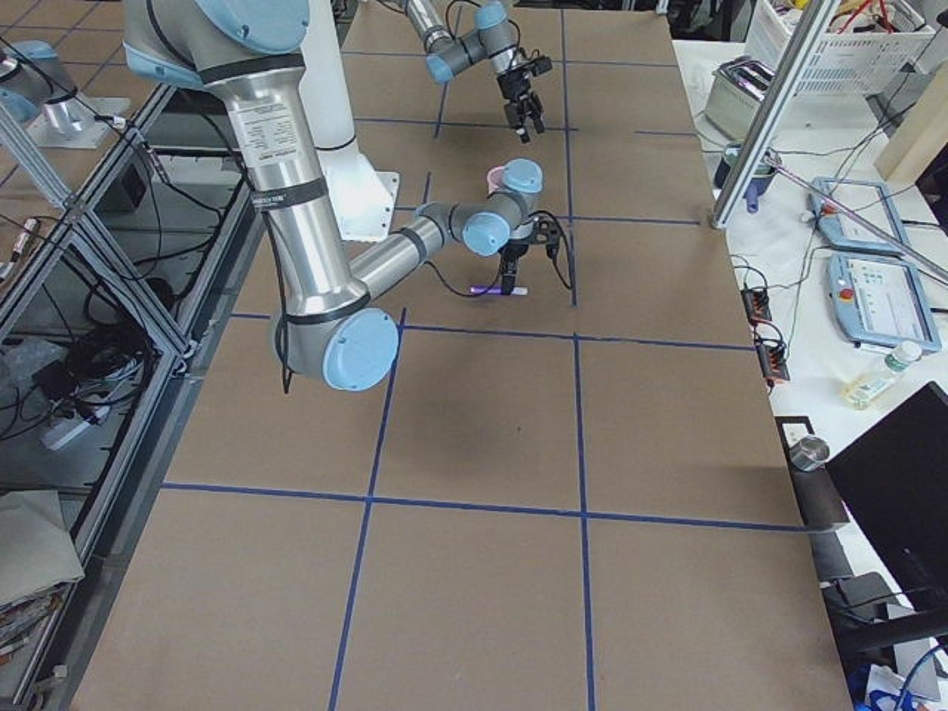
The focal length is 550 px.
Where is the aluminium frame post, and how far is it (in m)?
(768, 137), 1.204 m
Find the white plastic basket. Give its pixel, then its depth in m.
(867, 46), 1.844 m
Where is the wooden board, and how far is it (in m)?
(920, 134), 1.594 m
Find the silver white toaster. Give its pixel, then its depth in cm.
(739, 86), 176.5 cm
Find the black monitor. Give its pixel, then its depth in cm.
(890, 483), 86.0 cm
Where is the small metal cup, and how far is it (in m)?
(809, 454), 1.089 m
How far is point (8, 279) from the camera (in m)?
1.37
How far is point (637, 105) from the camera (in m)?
1.78
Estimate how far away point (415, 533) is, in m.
0.99
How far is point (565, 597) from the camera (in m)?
0.93
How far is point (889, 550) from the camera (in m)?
0.90
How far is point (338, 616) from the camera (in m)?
0.91
